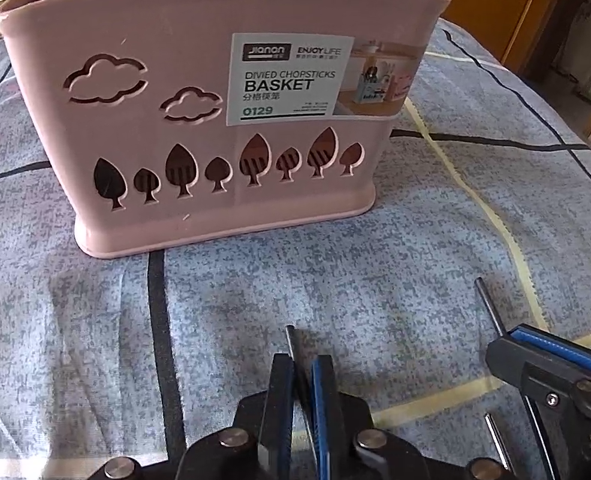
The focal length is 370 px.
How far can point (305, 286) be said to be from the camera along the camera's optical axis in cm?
14.4

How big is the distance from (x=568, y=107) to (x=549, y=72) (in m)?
0.375

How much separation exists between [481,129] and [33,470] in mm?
323

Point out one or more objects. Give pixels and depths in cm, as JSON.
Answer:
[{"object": "black chopstick", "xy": [290, 340], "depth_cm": 13.0}]

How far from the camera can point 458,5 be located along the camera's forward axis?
1.124 m

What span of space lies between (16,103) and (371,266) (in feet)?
0.888

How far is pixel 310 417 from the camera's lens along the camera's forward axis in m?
0.111

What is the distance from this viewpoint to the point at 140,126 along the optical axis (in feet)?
0.354

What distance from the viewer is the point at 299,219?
164 mm

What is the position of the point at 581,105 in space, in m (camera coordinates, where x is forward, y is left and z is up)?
(2.428, -2.547, 1.288)

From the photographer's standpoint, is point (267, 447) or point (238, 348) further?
point (238, 348)

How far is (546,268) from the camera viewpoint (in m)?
0.166

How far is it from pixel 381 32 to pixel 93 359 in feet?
0.487

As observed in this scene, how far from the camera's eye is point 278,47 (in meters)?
0.099

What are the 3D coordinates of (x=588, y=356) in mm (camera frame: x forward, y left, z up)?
(101, -110, -41)

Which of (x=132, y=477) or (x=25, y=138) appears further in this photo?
(x=25, y=138)

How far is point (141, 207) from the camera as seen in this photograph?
13.6 cm

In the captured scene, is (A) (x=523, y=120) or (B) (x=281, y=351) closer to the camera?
(B) (x=281, y=351)
